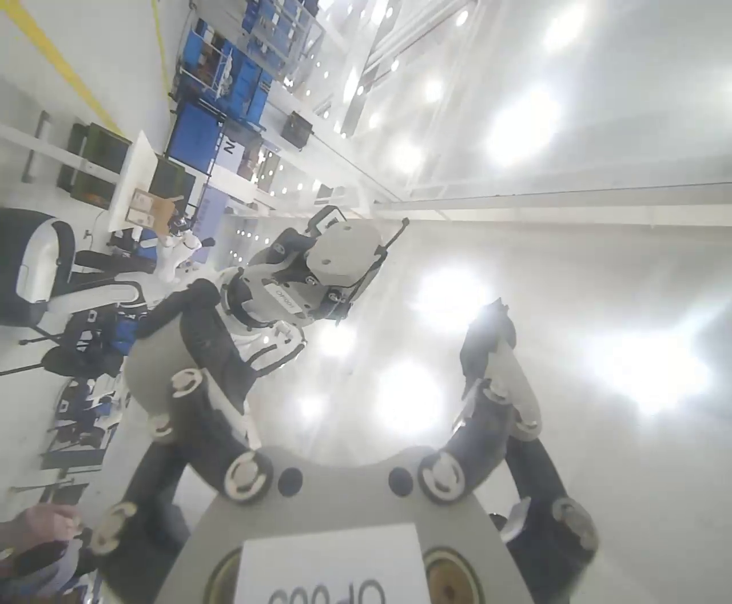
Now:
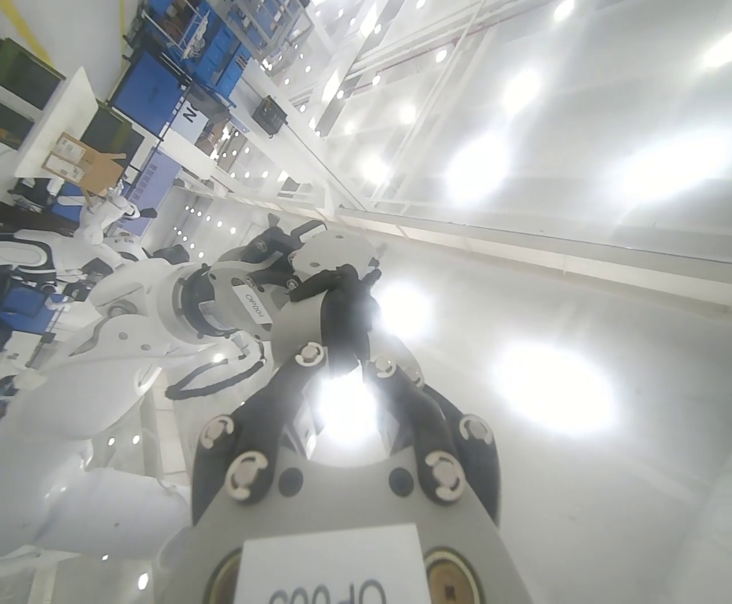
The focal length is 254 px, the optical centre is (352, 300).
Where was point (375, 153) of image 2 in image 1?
[404, 140]
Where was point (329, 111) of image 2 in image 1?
[352, 110]
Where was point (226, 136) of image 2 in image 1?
[262, 159]
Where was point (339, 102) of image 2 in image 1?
[361, 98]
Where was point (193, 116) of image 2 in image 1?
[232, 148]
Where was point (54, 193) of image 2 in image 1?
[137, 239]
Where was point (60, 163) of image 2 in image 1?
[137, 214]
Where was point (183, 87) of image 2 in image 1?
[220, 124]
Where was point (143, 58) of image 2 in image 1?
[185, 108]
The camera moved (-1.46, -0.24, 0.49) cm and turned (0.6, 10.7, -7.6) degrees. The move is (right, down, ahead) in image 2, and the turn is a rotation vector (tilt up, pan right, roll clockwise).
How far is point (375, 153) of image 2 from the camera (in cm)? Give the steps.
Match in image 1: (404, 140)
Lens distortion: small
Corrected for the turn = (404, 140) rotated by (-0.6, -10.7, 7.6) degrees = (376, 153)
Disparity in x = 376 − 375 = 1 px, too small to triangulate
Estimated depth ≈ 588.0 cm
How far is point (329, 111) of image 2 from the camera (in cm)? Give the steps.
Match in image 1: (352, 110)
Lens distortion: small
Corrected for the turn = (352, 110) rotated by (-0.6, -10.7, 7.6) degrees = (330, 111)
Disparity in x = 330 − 329 = 1 px, too small to triangulate
Estimated depth ≈ 665.5 cm
